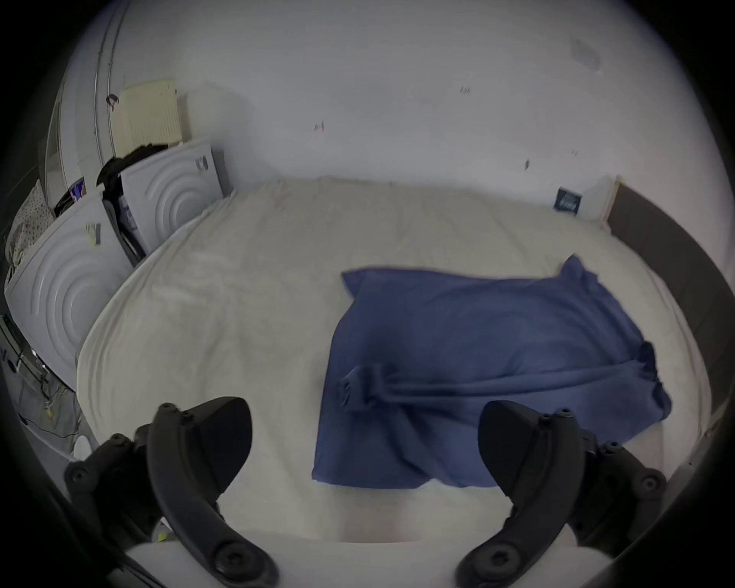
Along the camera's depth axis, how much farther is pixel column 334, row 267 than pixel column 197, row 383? 16.6 centimeters
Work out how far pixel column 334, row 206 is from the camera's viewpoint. 60.2 centimeters
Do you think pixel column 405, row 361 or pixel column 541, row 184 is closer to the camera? pixel column 405, row 361
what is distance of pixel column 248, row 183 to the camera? 104.8 centimeters
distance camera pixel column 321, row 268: 37.9 centimeters
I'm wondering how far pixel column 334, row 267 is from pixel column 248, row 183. 110.6 centimeters
